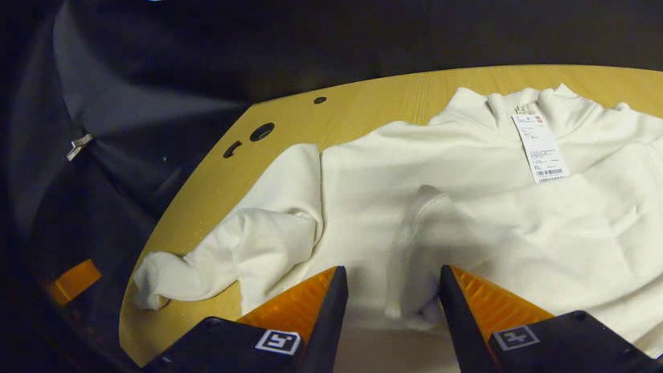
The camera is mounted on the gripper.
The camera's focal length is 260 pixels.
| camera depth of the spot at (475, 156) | 228 millimetres |
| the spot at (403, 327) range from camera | 150 millimetres |
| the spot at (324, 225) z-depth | 247 millimetres |
